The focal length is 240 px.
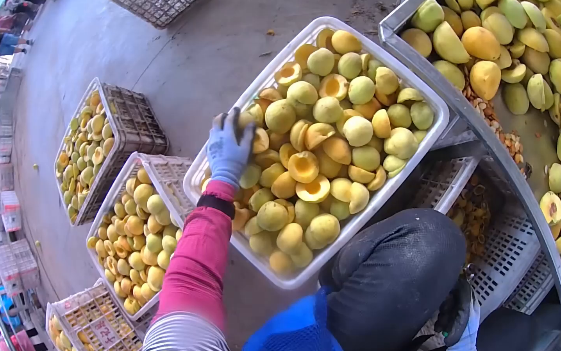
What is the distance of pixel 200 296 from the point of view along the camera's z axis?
0.28m

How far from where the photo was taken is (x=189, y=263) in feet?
1.01

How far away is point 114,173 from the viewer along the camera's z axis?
705mm

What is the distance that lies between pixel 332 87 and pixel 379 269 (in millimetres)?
363

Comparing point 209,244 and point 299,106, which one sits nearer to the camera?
point 209,244

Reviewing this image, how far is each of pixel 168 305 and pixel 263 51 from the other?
2.604 feet

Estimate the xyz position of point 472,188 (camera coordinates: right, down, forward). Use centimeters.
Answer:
(61.2, 2.9, 59.0)

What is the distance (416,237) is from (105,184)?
36.38 inches

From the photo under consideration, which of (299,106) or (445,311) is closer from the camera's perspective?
(445,311)

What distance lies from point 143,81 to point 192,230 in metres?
0.91

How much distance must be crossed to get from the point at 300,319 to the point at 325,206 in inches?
10.21

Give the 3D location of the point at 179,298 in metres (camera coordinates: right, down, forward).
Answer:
(-0.132, 0.151, 0.256)

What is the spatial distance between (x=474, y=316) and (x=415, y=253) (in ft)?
0.64

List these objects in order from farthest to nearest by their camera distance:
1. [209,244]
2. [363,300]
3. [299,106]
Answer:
[299,106] > [209,244] > [363,300]

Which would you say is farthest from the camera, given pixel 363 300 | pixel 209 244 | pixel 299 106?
pixel 299 106

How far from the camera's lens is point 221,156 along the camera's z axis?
0.43 metres

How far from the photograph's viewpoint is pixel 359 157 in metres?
0.45

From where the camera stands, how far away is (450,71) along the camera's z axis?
25.0cm

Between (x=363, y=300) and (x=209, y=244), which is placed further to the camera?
(x=209, y=244)

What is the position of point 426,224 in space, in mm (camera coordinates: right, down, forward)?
(184, 59, 259)

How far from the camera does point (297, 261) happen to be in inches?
18.77

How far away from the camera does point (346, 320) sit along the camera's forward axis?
292mm

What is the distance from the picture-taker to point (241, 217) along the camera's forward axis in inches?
19.76
